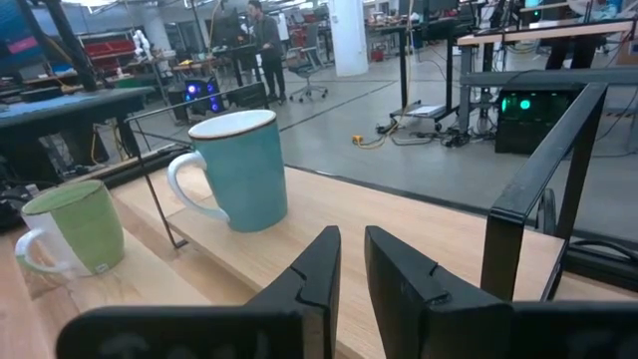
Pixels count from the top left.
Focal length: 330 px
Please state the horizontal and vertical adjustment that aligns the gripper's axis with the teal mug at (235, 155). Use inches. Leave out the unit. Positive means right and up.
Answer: (-3.9, -1.5)
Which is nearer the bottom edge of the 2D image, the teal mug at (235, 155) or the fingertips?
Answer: The fingertips
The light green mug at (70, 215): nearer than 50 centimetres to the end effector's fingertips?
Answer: Yes
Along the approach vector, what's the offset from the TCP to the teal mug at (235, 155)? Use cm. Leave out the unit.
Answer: 22.9
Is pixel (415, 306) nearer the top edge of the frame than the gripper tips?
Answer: No
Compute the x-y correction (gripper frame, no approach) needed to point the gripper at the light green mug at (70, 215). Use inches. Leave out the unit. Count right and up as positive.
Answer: (-11.5, -4.3)
